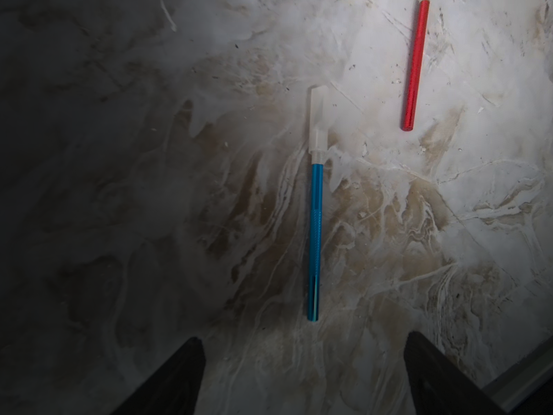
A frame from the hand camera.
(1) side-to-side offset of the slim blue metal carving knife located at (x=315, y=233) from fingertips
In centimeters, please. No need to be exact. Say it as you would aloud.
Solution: one centimetre to the right
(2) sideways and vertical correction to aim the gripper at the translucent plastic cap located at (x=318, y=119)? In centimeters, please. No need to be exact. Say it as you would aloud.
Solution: one centimetre to the right, then seven centimetres up
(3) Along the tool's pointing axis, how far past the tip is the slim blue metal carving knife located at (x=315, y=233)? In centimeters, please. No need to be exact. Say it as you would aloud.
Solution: seven centimetres
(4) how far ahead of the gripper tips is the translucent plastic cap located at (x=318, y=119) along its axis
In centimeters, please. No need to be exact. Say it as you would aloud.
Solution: eleven centimetres
